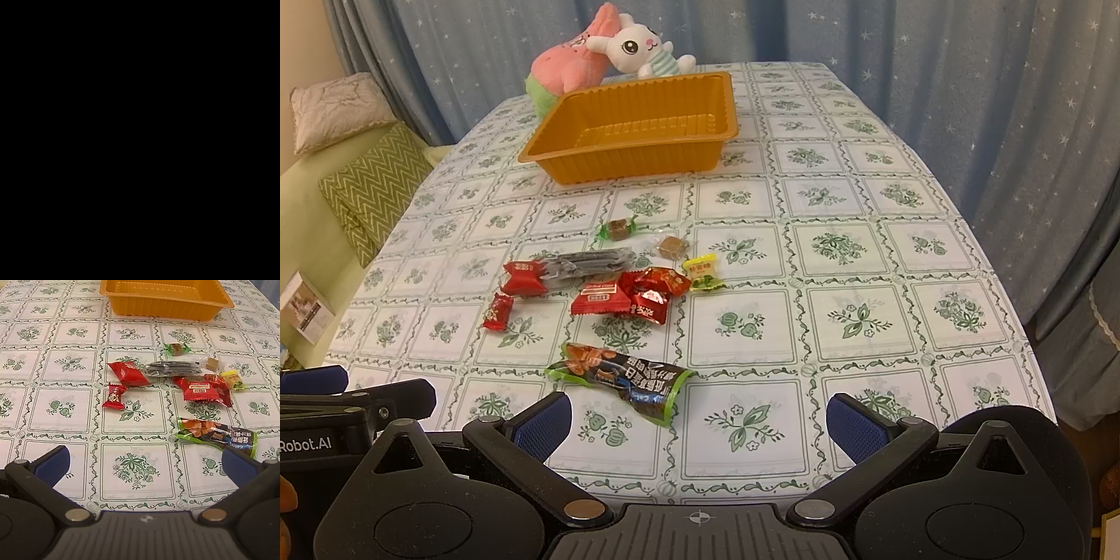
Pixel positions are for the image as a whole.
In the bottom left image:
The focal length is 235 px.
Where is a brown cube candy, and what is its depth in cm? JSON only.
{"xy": [212, 364], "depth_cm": 39.1}
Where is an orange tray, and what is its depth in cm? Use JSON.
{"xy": [165, 301], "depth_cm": 43.2}
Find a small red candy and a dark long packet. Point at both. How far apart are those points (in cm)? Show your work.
Small red candy: pixel (115, 396), depth: about 31.3 cm
Dark long packet: pixel (173, 368), depth: about 34.4 cm
Gap in the image plane: about 9.1 cm
Depth gap = 34.4 - 31.3 = 3.1 cm
Total distance = sqrt(gap in the image plane^2 + depth gap^2) = sqrt(9.1^2 + 3.1^2) = 9.6 cm
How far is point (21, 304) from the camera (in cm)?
47.0
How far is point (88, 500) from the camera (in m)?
0.24
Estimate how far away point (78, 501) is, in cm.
23.4
